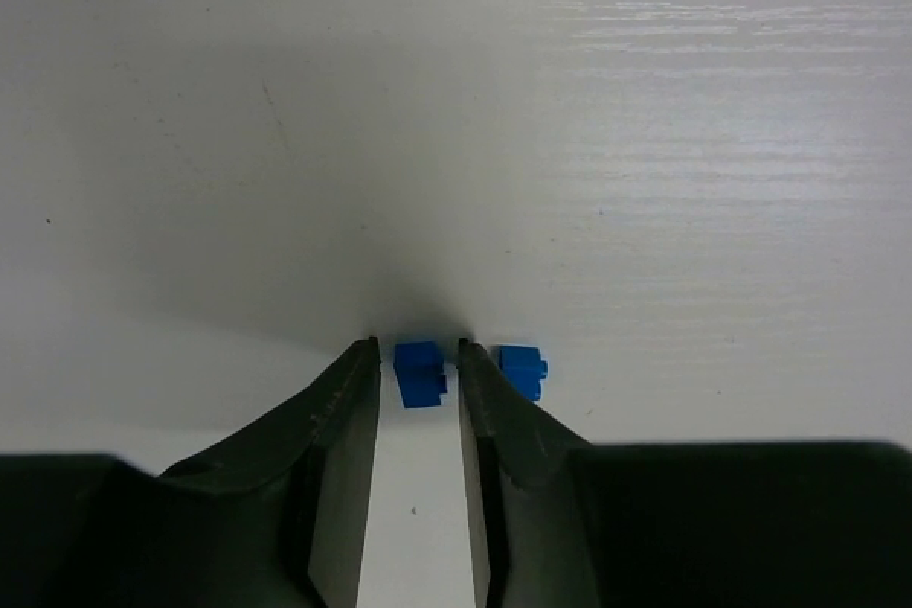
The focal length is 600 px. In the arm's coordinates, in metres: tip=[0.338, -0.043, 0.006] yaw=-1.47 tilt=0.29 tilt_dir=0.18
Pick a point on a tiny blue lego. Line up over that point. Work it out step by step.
Tiny blue lego: pixel (418, 361)
Spot straight below the gripper: (416, 352)
Offset right in the picture ≈ 0.001 m
Offset up in the picture ≈ 0.001 m
Picture right, in the arm's axes = (cos(yaw), sin(yaw)) = (cos(-1.47), sin(-1.47)) = (0.101, -0.995)
Picture up, in the arm's axes = (-sin(yaw), cos(yaw)) = (0.995, 0.101)
Move = offset right * picture right + offset up * picture up = 0.001 * (0.101, -0.995) + 0.001 * (0.995, 0.101) = (0.001, -0.001) m
Goal = tip + move = (0.338, -0.043) + (0.001, -0.001) = (0.339, -0.044) m
Distance to move = sqrt(0.001^2 + (-0.001)^2) = 0.001 m
Lined up before the move (within 0.02 m)? 0.001 < 0.02, so yes
